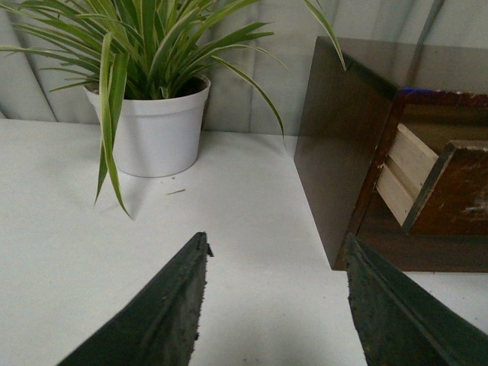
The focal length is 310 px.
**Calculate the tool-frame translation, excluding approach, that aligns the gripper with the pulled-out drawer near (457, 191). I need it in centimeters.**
Right: 13.6 cm, then down: 3.9 cm

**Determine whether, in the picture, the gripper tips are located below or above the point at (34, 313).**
Above

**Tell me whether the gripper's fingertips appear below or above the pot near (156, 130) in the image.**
Below

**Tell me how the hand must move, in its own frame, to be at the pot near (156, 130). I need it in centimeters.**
Left: 13.2 cm, then down: 7.7 cm, then forward: 32.7 cm

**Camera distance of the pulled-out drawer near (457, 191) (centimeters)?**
20.7 cm

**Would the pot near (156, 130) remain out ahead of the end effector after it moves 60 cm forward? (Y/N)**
N

